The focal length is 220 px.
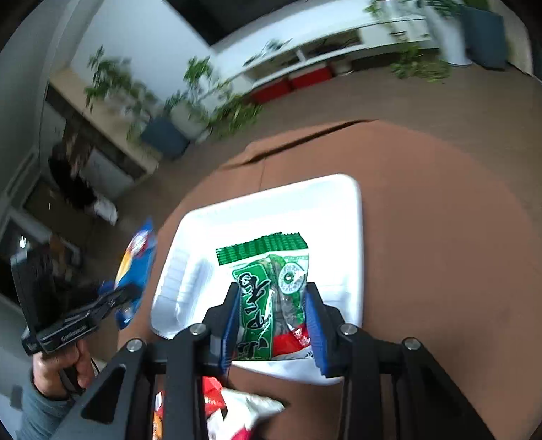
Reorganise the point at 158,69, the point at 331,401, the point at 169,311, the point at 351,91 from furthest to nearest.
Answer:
1. the point at 158,69
2. the point at 351,91
3. the point at 169,311
4. the point at 331,401

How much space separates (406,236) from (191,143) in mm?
2578

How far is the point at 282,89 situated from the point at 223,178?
1.67m

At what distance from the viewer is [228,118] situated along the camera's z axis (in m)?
1.95

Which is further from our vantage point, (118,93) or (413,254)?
(118,93)

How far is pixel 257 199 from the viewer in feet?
0.91

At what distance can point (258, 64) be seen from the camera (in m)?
1.48

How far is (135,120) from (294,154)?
264.3cm

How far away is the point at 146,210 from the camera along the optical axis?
2.10 metres

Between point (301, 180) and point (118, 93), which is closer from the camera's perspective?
point (301, 180)

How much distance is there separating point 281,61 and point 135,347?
2007 mm

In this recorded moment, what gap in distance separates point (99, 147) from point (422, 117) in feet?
11.73

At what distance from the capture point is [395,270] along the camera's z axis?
6.47 inches

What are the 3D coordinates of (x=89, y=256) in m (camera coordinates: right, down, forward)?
(-3.110, 0.555, 2.741)

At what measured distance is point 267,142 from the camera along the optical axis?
375 millimetres

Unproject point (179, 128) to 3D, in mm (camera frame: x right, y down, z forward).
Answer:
(-977, -994, 2066)

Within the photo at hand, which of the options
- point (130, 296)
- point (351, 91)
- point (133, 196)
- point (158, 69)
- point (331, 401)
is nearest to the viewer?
point (331, 401)

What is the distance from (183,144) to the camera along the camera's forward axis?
224.3cm

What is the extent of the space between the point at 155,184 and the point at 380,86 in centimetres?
250.1

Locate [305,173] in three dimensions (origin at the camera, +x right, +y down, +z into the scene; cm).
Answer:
(4.8, -6.4, 29.3)

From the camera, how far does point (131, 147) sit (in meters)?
2.34

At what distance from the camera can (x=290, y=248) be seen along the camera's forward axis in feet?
0.39

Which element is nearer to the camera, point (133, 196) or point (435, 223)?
point (435, 223)
